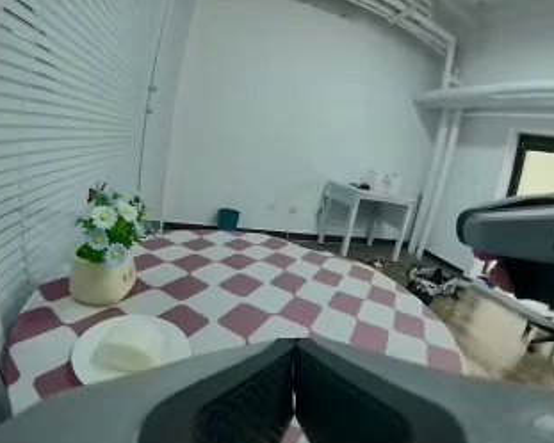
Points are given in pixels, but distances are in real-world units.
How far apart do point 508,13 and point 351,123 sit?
2409 millimetres

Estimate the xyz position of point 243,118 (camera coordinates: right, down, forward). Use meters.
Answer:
(-0.336, -0.995, 2.485)

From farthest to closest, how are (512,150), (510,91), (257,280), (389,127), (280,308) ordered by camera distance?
(389,127) → (512,150) → (510,91) → (257,280) → (280,308)

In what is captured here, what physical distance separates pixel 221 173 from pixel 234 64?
105.1 cm

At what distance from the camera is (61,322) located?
335 mm

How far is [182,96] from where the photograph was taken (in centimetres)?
224.2

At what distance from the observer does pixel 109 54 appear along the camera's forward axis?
60.9cm

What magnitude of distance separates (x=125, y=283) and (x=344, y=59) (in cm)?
306.5

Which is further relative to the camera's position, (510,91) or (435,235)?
(435,235)

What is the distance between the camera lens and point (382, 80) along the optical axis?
2.803 meters

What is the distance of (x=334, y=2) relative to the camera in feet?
7.889

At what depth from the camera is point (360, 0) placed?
2191mm

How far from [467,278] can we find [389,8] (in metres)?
3.211

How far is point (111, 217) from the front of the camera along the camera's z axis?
351mm

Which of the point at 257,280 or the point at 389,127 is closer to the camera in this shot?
the point at 257,280

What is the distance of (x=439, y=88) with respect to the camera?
3.051 m

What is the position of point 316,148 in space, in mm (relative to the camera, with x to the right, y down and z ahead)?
(417, -791, 2806)

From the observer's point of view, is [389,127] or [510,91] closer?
[510,91]

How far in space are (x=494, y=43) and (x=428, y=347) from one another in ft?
12.160

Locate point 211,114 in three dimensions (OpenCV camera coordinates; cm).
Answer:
(-62.3, -99.0, 237.5)

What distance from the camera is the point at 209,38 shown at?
216.6 centimetres

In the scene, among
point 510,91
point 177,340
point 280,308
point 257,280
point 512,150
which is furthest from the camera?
point 512,150

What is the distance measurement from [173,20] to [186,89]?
102.4cm
